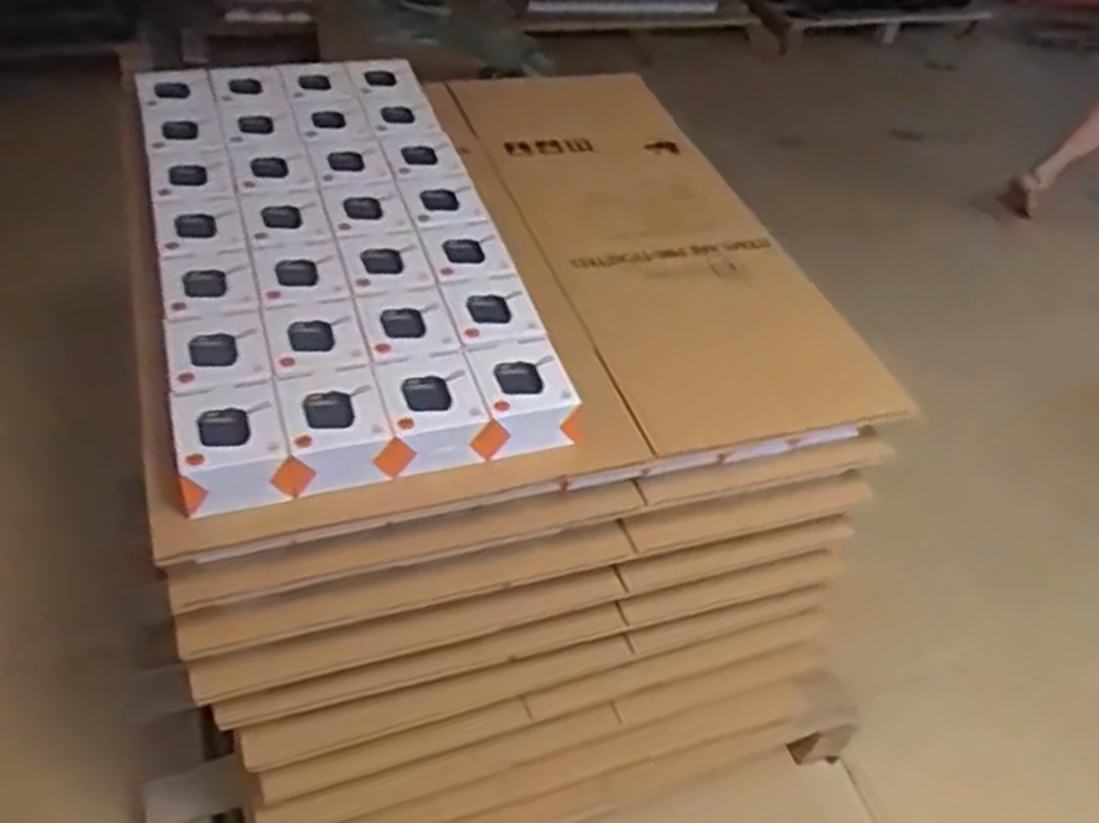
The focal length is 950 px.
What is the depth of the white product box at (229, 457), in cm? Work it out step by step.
Endpoints: (222, 386), (239, 510)
Physical span: about 12.0 cm
Apparent span = sqrt((239 - 222)^2 + (510 - 386)^2) = 125 px
Depth = focal length * physical span / apparent span = 950 * 12.0 / 125 = 91.2 cm
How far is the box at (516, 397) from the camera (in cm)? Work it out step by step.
Endpoints: (510, 339), (538, 451)
Physical span: about 12.2 cm
Apparent span = sqrt((538 - 510)^2 + (451 - 339)^2) = 115 px
Depth = focal length * physical span / apparent span = 950 * 12.2 / 115 = 100.8 cm
